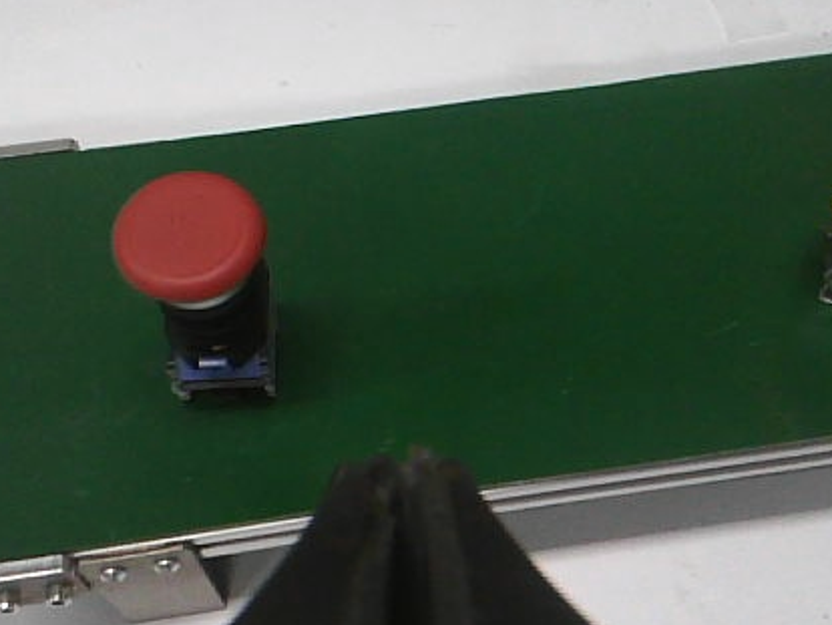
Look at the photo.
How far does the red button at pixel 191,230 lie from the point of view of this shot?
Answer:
25.1 centimeters.
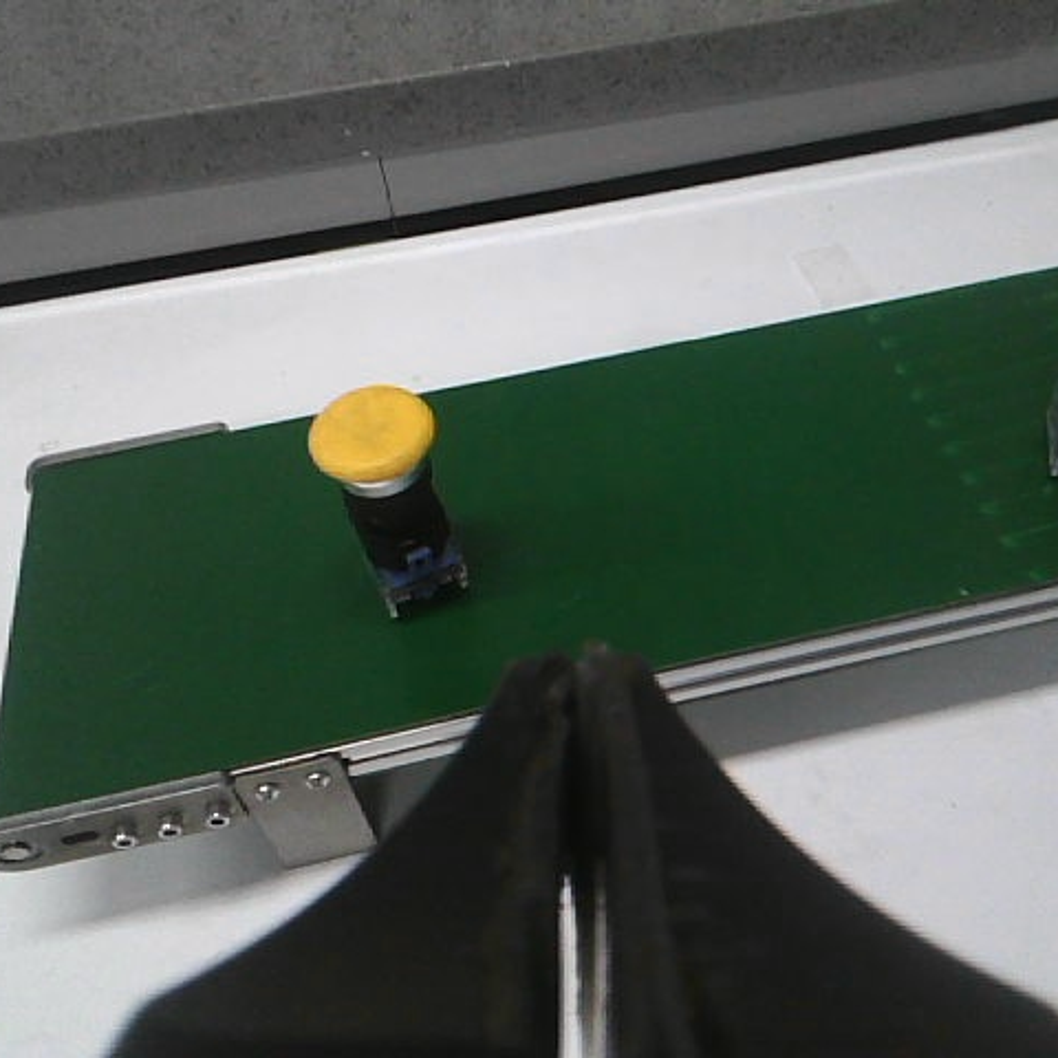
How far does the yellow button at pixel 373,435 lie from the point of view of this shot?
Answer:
30.9 centimeters.
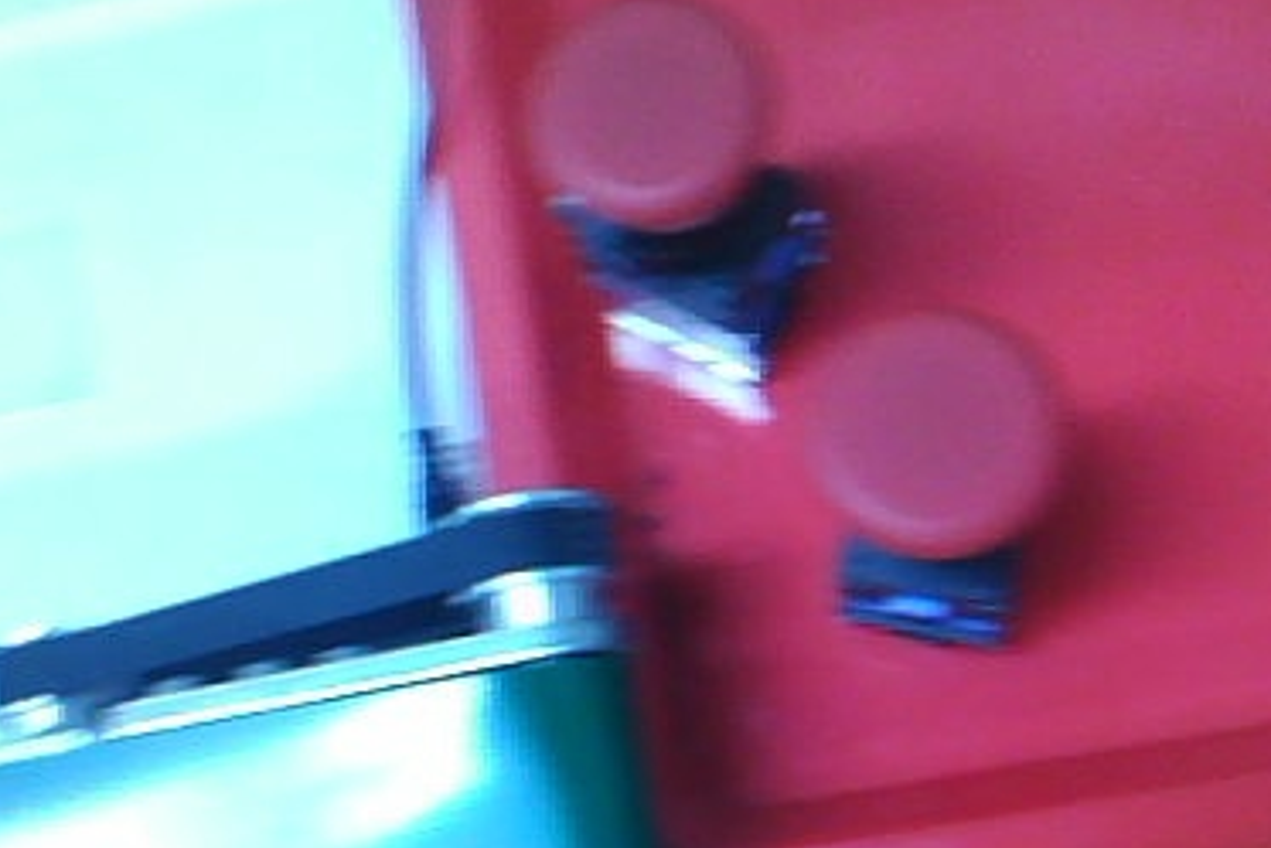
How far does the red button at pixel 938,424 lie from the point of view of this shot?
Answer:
24.0 centimeters.
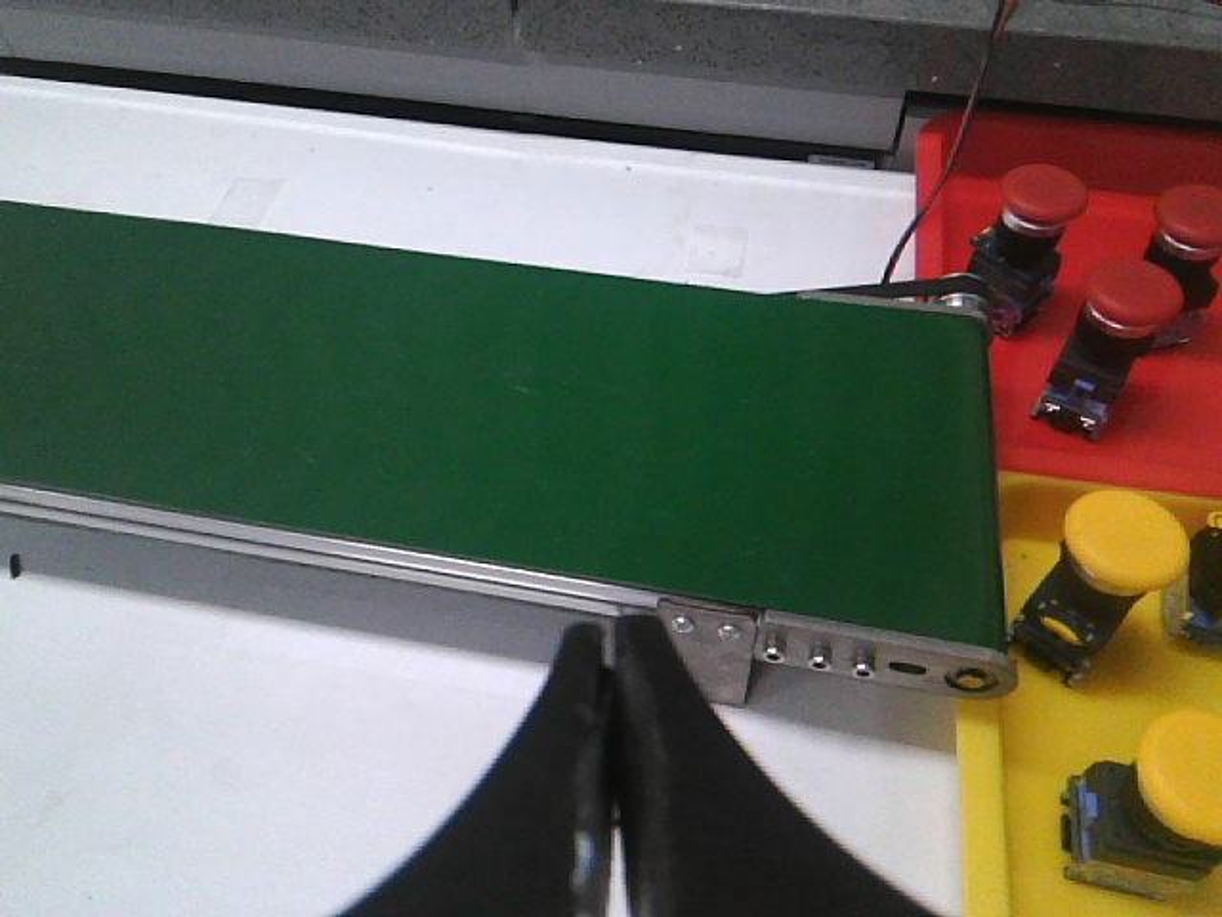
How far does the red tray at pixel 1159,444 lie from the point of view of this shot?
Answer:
42.6 centimeters.
